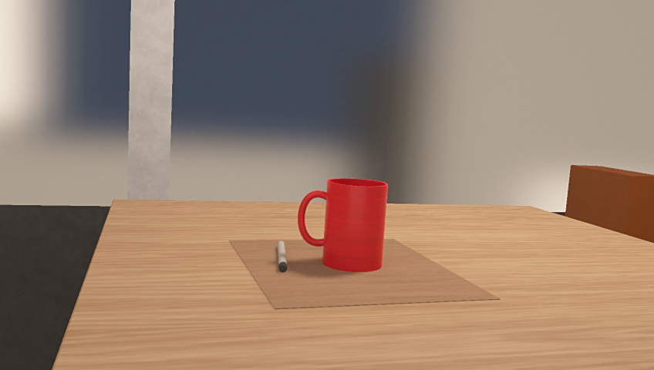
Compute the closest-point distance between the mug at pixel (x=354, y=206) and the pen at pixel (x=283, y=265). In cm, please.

3.2cm

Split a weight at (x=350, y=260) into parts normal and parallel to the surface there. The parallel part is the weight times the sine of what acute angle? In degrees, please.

90 deg

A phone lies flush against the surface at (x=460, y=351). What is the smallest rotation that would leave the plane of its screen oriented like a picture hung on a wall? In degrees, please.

90 deg

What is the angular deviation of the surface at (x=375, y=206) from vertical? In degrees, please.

0 deg

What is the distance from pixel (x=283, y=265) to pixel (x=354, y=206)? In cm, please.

11.6cm

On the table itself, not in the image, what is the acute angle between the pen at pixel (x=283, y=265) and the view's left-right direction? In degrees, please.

85 deg

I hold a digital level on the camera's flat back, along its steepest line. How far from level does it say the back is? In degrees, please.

82 deg

